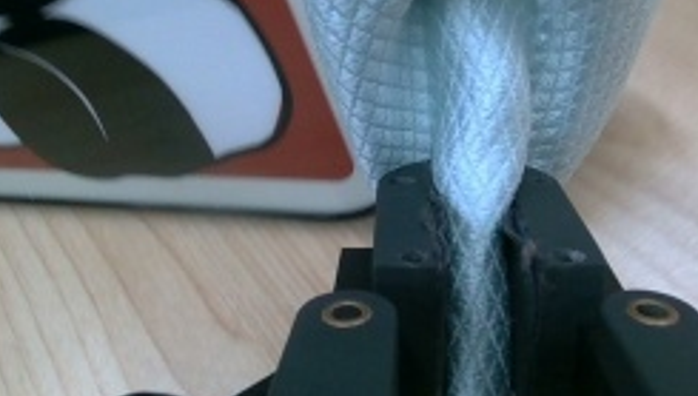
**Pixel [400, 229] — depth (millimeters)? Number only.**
81

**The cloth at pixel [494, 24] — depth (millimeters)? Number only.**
84

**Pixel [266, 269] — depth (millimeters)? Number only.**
145

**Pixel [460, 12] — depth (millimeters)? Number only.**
84

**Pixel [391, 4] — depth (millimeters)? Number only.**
79

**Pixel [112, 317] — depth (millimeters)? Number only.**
157

